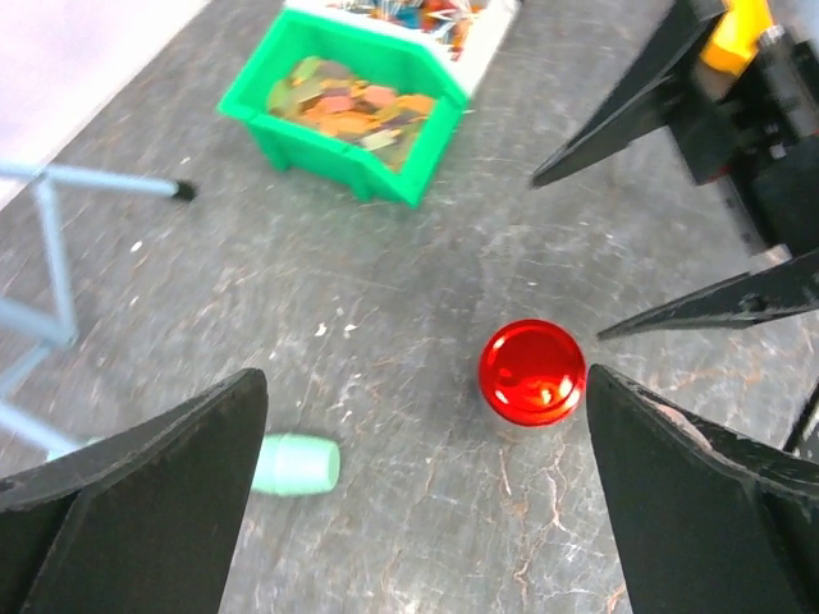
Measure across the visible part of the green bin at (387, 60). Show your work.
Physical size ≈ 18.6 cm
Opposite edges: (243, 68), (447, 143)
Size in the image = √((447 − 243)² + (143 − 68)²) = 217 px
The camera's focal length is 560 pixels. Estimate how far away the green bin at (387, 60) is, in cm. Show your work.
Distance = focal length × physical size / size in the image = 560 × 18.6 / 217 = 48.0 cm
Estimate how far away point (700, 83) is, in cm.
24.4
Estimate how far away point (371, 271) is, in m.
0.486
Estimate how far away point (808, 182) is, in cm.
20.5
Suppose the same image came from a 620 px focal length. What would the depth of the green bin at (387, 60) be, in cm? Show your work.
Distance = focal length × physical size / size in the image = 620 × 18.6 / 217 = 53.1 cm
